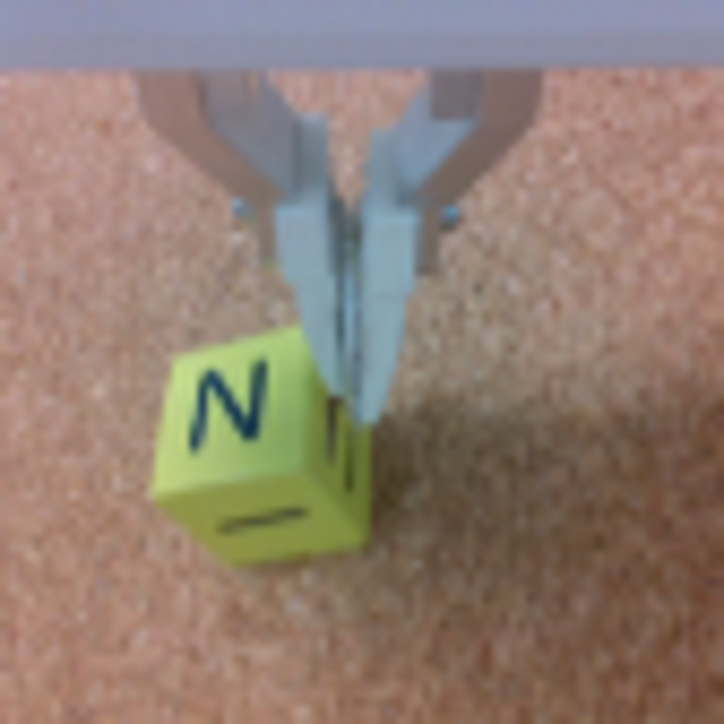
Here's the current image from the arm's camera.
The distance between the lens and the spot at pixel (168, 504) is 18.1 cm.
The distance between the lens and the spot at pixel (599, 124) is 24.1 cm.
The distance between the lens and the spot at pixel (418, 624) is 17.9 cm.
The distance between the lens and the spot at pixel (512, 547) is 18.1 cm.
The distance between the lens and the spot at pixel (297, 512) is 18.6 cm.
